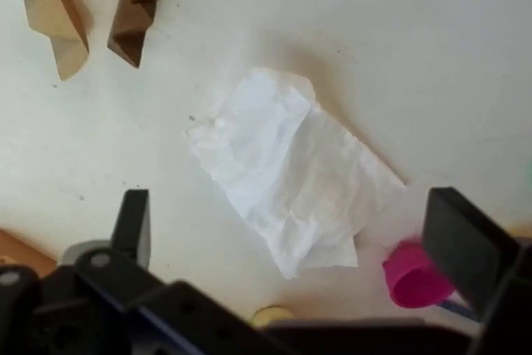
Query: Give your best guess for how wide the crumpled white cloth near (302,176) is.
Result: roughly 99 mm
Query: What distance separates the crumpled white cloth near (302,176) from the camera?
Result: roughly 368 mm
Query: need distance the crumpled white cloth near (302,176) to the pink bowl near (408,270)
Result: roughly 136 mm
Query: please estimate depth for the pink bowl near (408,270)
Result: roughly 420 mm
